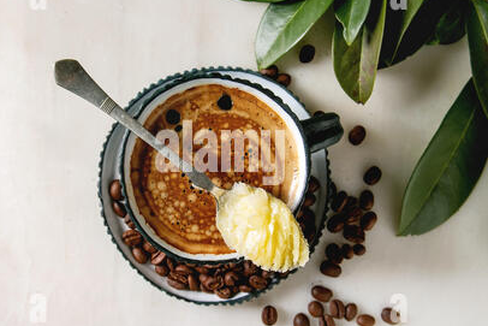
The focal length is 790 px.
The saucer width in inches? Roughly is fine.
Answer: 5 inches.
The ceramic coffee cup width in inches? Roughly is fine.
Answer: 4 inches.
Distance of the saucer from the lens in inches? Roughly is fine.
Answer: 19 inches.
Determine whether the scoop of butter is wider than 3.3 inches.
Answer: No.
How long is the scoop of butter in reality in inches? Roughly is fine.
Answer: 2 inches.
